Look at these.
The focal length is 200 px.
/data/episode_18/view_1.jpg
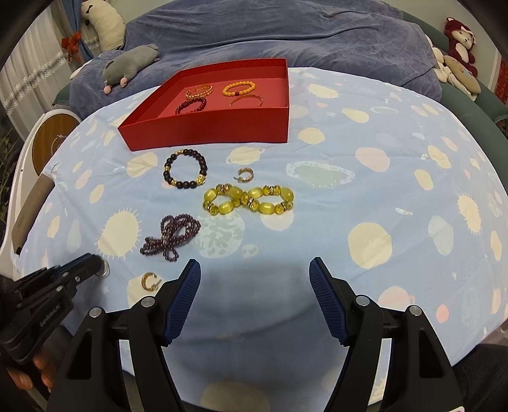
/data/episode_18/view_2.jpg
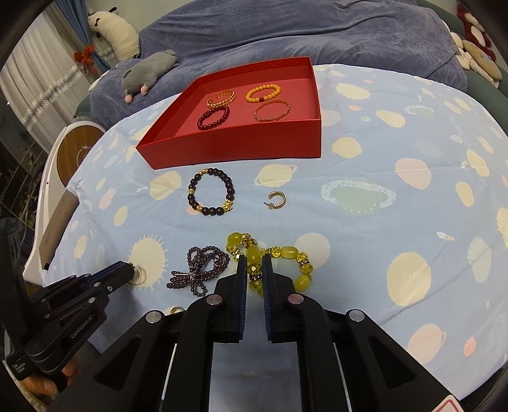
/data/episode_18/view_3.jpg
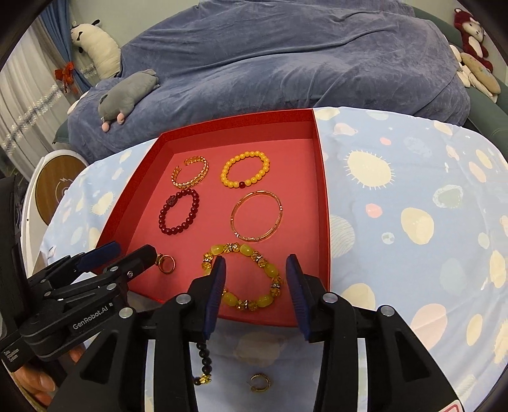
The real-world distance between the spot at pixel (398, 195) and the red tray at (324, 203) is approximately eleven centimetres.
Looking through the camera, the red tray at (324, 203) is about fifteen centimetres away.
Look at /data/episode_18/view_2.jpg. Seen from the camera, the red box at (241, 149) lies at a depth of twenty centimetres.
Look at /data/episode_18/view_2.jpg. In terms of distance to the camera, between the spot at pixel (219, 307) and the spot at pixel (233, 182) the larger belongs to the spot at pixel (233, 182).
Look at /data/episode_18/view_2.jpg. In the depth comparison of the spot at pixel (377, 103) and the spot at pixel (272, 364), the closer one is the spot at pixel (272, 364).
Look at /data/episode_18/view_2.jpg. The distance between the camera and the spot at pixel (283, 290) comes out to nine centimetres.
